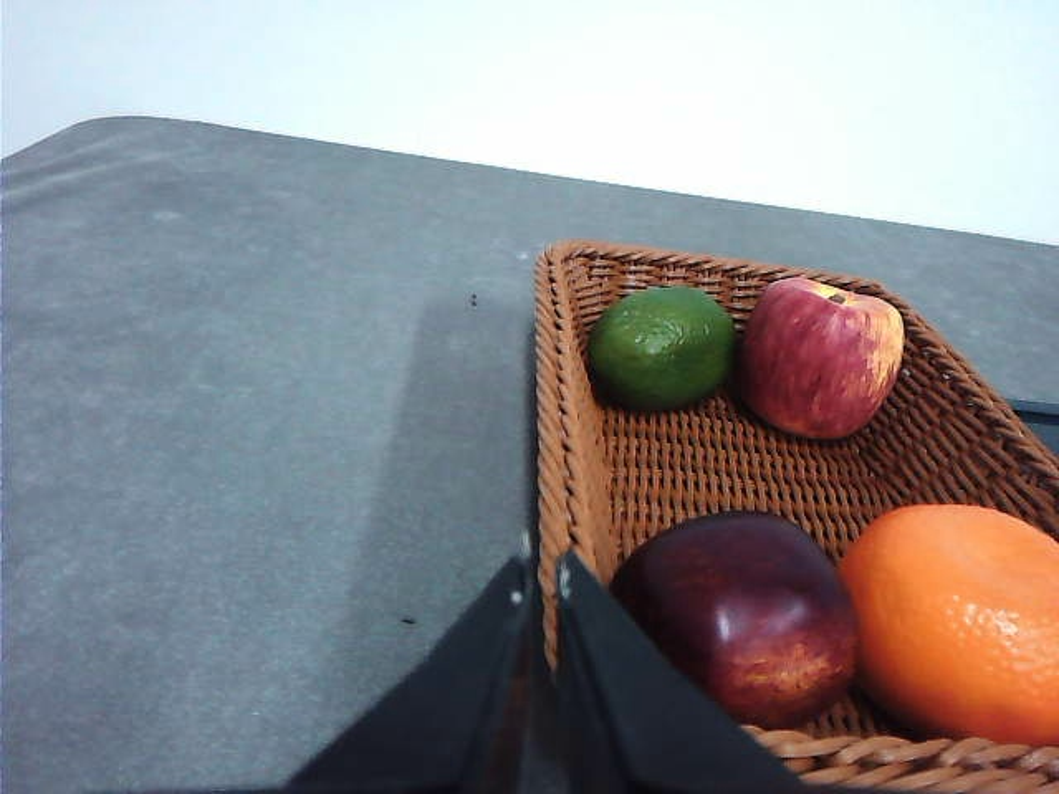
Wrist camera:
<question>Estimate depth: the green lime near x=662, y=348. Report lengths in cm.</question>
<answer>Approximately 33.5 cm.</answer>
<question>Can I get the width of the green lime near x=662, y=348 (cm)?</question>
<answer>About 7.0 cm, judging by the image.</answer>
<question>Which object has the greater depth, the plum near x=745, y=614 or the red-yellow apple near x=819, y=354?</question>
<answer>The red-yellow apple is the farther one.</answer>
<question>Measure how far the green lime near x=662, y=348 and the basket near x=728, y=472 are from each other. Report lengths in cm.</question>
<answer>~6.3 cm</answer>
